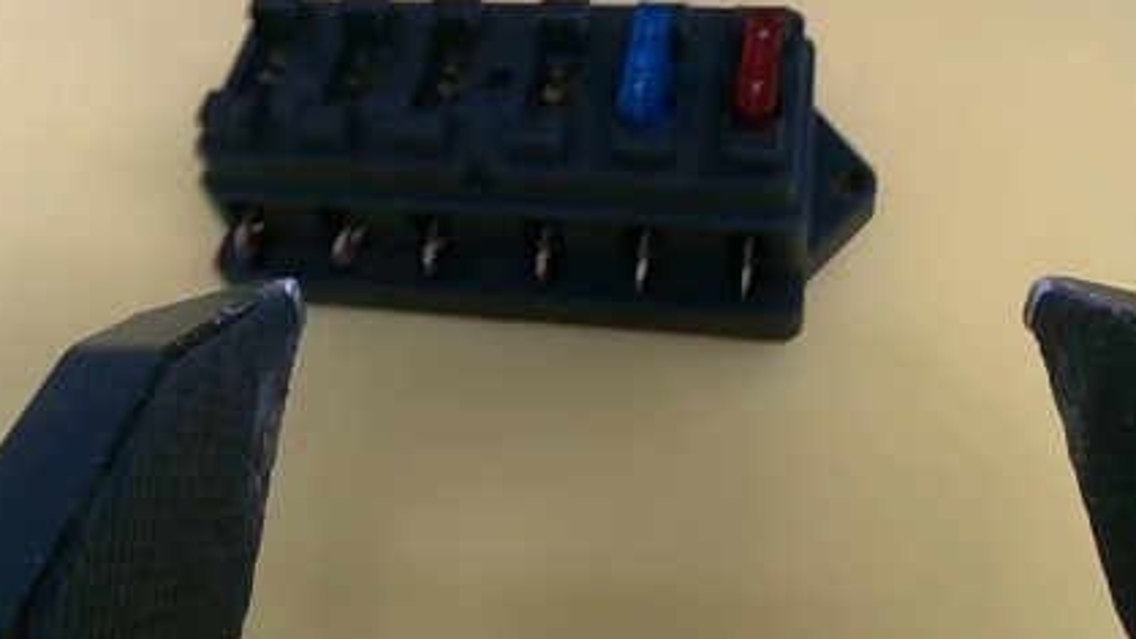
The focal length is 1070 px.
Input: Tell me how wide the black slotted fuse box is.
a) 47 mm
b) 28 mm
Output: a
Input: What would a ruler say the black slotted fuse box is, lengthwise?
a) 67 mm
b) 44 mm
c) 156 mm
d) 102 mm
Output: d
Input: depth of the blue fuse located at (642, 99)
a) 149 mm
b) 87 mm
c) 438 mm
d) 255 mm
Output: a
